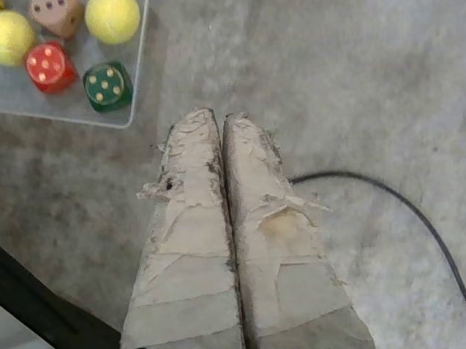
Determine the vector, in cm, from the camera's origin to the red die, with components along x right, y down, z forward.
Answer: (-15.5, -11.2, 56.0)
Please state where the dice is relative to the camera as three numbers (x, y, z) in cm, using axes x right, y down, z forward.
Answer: (-14.8, -17.8, 56.0)
